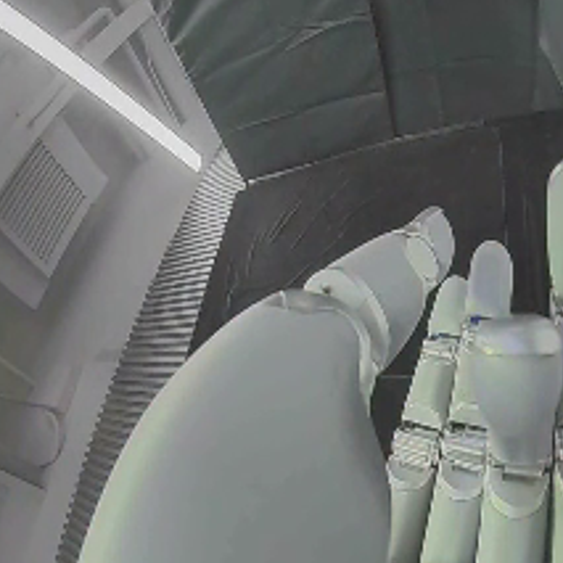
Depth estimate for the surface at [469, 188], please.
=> 0.97 metres
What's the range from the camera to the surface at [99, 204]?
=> 2.10 metres
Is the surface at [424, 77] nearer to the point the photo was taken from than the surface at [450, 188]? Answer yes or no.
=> no
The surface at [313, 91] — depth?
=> 1.35 metres
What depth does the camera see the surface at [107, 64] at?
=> 2.45 metres
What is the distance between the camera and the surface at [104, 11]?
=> 2.42 metres
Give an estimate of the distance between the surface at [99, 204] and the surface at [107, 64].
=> 1.00 metres
